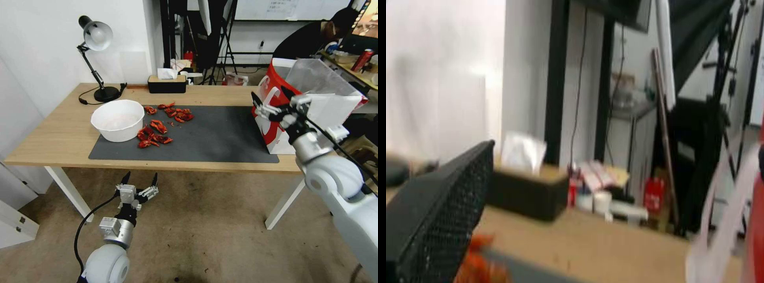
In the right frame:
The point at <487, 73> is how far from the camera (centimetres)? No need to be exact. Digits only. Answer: 87
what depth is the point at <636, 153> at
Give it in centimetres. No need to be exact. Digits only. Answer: 201
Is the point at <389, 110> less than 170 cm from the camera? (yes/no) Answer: Yes
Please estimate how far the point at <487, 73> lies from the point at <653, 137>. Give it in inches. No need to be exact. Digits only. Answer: 81
